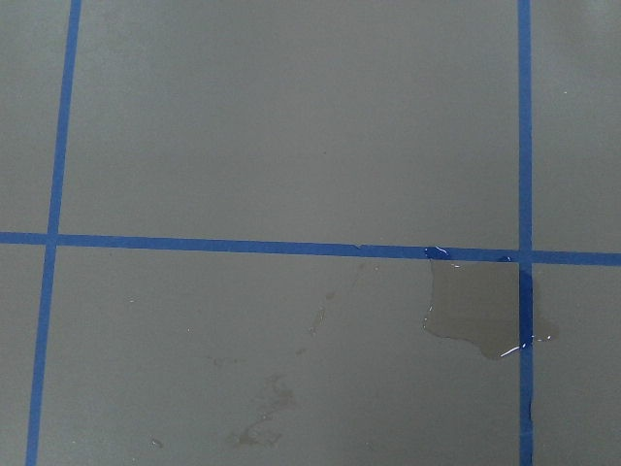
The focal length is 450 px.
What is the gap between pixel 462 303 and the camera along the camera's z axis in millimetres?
359

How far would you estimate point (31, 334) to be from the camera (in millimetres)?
386

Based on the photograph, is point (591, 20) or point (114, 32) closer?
point (591, 20)

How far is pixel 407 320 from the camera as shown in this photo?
0.362 meters

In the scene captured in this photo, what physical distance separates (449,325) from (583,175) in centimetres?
16.2

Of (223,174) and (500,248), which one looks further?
(223,174)

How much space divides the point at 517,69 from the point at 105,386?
17.07 inches

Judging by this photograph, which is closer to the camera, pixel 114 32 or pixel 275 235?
pixel 275 235

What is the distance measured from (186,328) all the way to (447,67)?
0.309 m

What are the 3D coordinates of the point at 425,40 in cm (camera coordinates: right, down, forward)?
(9.7, -16.5, 38.1)

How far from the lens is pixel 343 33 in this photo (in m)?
0.388

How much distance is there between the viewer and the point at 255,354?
36.9 centimetres

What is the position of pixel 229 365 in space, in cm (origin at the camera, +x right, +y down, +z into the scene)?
(-6.7, 10.7, 37.0)

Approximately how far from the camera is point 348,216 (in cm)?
37.3

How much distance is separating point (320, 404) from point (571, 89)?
12.88 inches

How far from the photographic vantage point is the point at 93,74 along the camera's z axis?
15.88 inches

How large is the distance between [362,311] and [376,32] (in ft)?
0.776

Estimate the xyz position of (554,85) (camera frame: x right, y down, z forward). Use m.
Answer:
(0.200, -0.122, 0.369)

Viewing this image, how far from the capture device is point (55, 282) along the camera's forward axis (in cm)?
38.9

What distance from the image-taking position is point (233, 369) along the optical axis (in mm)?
370

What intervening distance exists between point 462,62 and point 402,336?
0.232 meters
